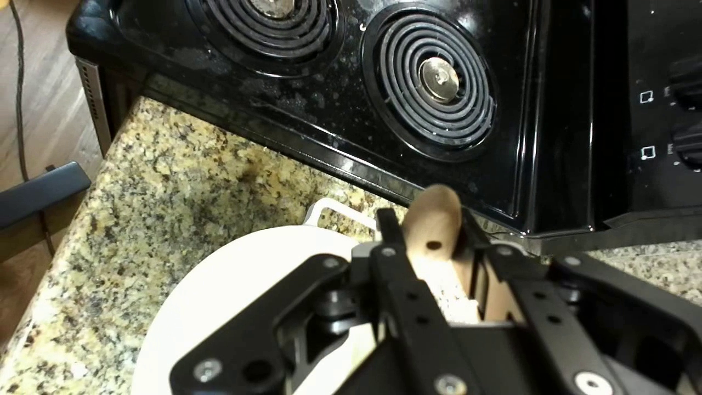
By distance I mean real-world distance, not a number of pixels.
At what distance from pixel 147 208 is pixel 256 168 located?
0.12m

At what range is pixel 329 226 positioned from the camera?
489mm

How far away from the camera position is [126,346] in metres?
0.37

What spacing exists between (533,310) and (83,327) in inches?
15.67

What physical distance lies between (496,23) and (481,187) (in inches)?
11.19

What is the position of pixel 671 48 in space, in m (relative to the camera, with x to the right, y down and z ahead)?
(0.357, -0.169, 0.453)

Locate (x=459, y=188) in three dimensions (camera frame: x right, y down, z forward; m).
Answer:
(0.137, -0.013, 0.522)

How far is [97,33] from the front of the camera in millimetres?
362

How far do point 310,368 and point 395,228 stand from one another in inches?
2.29

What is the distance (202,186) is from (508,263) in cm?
37.5

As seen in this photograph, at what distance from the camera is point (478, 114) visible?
555 millimetres

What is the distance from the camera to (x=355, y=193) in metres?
0.51

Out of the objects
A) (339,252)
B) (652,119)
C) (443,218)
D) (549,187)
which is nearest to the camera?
(443,218)

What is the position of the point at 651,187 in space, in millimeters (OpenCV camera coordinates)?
(311, -11, 420)

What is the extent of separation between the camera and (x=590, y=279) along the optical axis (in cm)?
11.1

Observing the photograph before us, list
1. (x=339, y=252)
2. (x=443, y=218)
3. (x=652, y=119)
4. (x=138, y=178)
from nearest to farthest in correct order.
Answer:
(x=443, y=218), (x=339, y=252), (x=138, y=178), (x=652, y=119)

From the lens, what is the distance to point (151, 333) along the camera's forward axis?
286mm

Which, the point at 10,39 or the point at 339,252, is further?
the point at 10,39

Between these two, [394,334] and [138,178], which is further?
[138,178]

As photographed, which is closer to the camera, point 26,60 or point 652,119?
point 652,119

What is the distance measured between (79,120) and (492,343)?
1.35m

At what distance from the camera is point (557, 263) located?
12.1 centimetres

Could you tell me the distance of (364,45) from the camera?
1.651 ft
